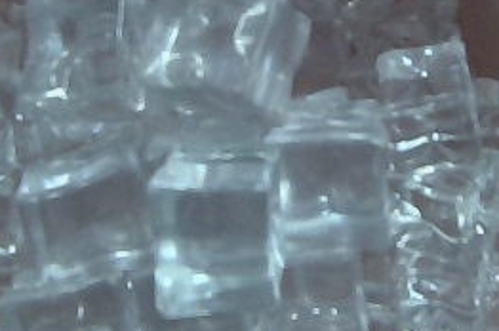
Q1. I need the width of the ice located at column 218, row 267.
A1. 2.0 centimeters

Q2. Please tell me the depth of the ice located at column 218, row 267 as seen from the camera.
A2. 15.8 centimeters

